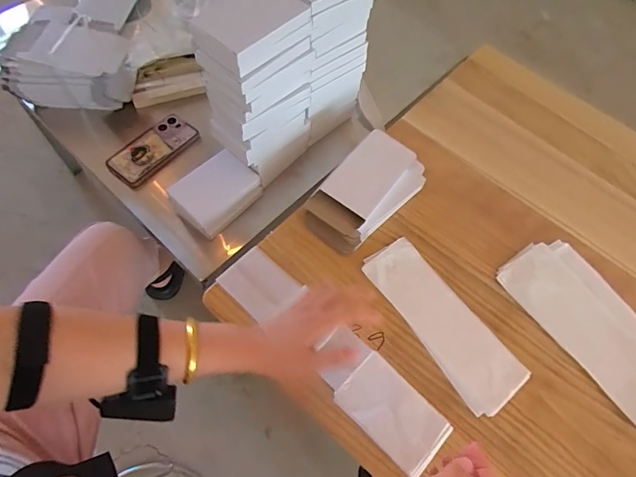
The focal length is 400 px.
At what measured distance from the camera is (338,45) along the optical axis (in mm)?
608

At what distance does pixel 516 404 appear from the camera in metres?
0.531

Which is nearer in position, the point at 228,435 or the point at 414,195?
the point at 414,195

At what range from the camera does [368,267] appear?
59.8 centimetres

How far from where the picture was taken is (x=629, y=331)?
547 mm

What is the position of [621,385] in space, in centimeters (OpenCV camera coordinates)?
(39.8, 19.4, 54.1)

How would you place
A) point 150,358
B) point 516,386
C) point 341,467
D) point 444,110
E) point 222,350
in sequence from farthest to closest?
point 341,467 > point 444,110 > point 516,386 > point 222,350 > point 150,358

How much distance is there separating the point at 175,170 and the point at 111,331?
1.690 feet

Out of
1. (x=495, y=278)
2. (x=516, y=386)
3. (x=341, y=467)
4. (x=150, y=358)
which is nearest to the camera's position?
(x=150, y=358)

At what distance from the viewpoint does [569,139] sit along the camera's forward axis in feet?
2.389

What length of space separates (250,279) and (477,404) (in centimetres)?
34.6

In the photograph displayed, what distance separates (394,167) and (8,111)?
4.863ft

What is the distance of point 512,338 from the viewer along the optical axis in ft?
1.873

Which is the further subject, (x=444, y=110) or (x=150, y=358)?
(x=444, y=110)

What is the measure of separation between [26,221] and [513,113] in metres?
1.417

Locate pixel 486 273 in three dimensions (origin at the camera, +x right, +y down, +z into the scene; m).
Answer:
(0.253, 0.052, 0.613)

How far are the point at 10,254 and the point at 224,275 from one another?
1.108m

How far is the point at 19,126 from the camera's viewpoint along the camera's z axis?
1.378 meters

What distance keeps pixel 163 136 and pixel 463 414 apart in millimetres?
683

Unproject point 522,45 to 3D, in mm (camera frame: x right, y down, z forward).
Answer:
(833, -789, 1671)

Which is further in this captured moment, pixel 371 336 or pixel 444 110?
pixel 444 110

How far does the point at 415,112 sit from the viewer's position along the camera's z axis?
0.747 metres

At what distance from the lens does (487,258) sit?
24.54 inches
